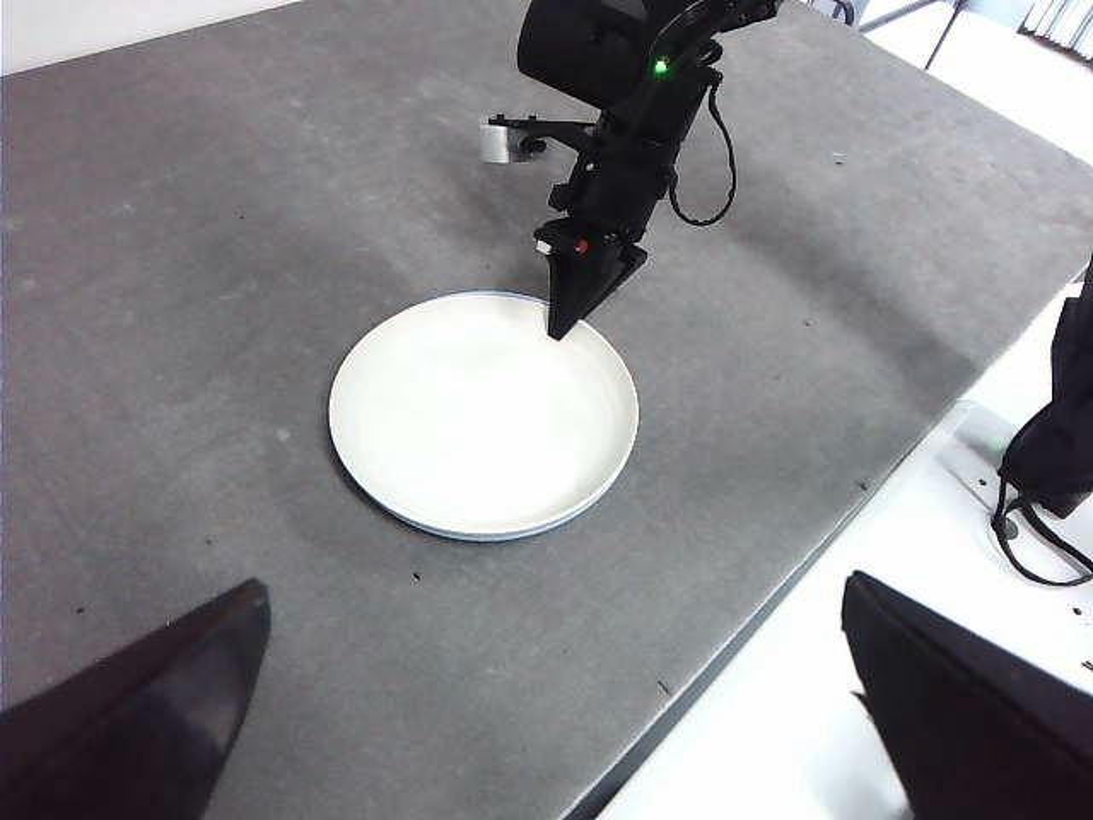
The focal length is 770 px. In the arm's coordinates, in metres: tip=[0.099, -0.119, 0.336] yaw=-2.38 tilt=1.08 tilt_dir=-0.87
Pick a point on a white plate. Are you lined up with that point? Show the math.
White plate: at (482, 415)
Going straight down, the gripper lands: below the image
Error right in the image ~ -0.023 m
Error up in the image ~ 0.294 m
Image right, in the arm's axes = (cos(yaw), sin(yaw)) = (cos(-2.38), sin(-2.38)) = (-0.724, -0.690)
Image up, in the arm's axes = (-sin(yaw), cos(yaw)) = (0.690, -0.724)
Move = error right * image right + error up * image up = -0.023 * (-0.724, -0.690) + 0.294 * (0.690, -0.724) = (0.220, -0.197) m
New position = tip + move = (0.099, -0.119) + (0.220, -0.197) = (0.319, -0.316) m
Distance to move = sqrt(0.220**2 + (-0.197)**2) = 0.295 m
Lined up (within 0.02 m)? 0.295 >= 0.02, so no
